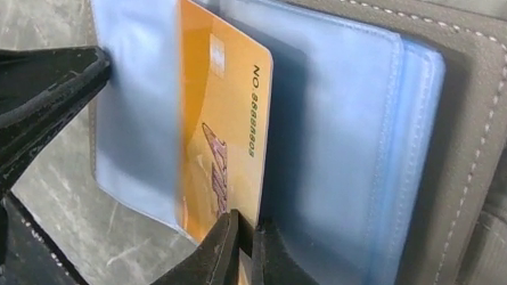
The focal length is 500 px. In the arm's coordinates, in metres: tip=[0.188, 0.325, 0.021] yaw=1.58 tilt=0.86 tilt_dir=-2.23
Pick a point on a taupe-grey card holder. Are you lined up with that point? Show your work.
Taupe-grey card holder: pixel (484, 45)
Going straight down, the gripper lands at: (274, 210)
Offset right in the image: about 0.057 m
Offset up in the image: about 0.058 m
Image right, in the arm's axes = (cos(yaw), sin(yaw)) = (cos(1.58), sin(1.58)) = (-0.009, 1.000)
Image up, in the arm's axes = (-sin(yaw), cos(yaw)) = (-1.000, -0.009)
Move = offset right * image right + offset up * image up = 0.057 * (-0.009, 1.000) + 0.058 * (-1.000, -0.009) = (-0.059, 0.056) m
Target = tip + move = (0.188, 0.325) + (-0.059, 0.056) = (0.129, 0.381) m
Length of the move = sqrt((-0.059)^2 + 0.056^2) = 0.081 m
Lined up (within 0.02 m)? 0.081 >= 0.02, so no
